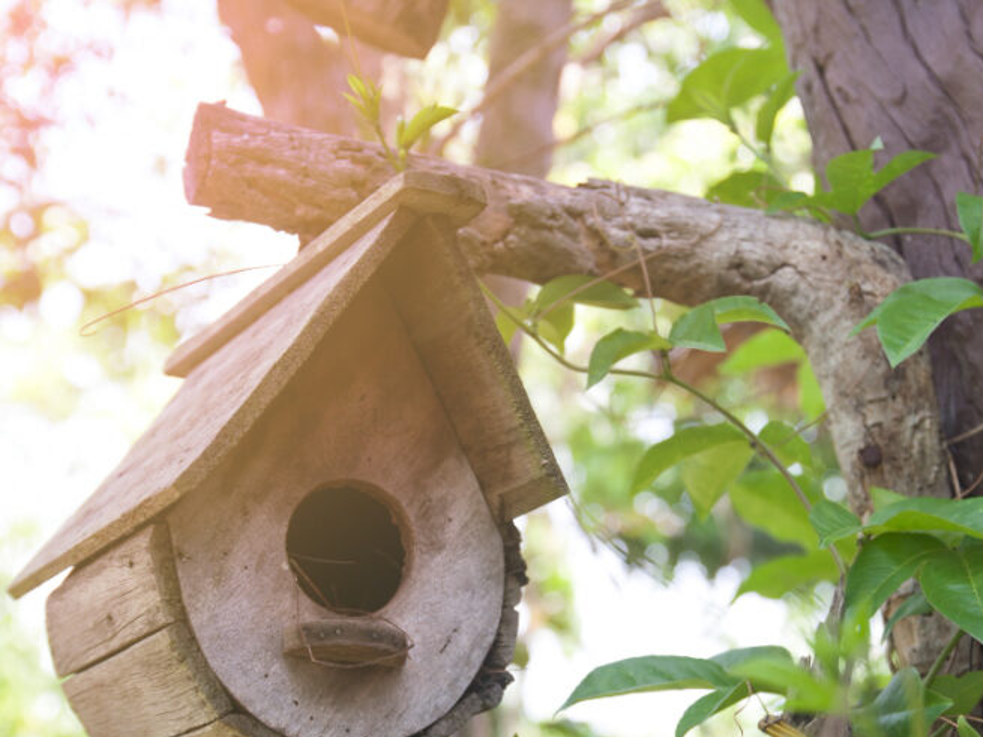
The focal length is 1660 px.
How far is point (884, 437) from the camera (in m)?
0.782
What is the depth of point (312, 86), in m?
0.993
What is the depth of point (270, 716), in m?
0.654
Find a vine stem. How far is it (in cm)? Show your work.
Position in the image: (692, 392)
Endpoints: (494, 302), (845, 563)
Apparent size = sqrt((845 - 494)^2 + (563 - 302)^2) = 437 px
True size ≈ 19.6 cm
Distance from the camera = focal length * true size / apparent size = 1660 * 19.6 / 437 = 74.5 cm
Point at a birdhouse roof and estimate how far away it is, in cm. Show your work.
Position in the image: (288, 342)
Endpoints: (9, 586), (482, 302)
Apparent size = sqrt((482 - 9)^2 + (586 - 302)^2) = 552 px
True size ≈ 23.3 cm
Distance from the camera = focal length * true size / apparent size = 1660 * 23.3 / 552 = 70.1 cm
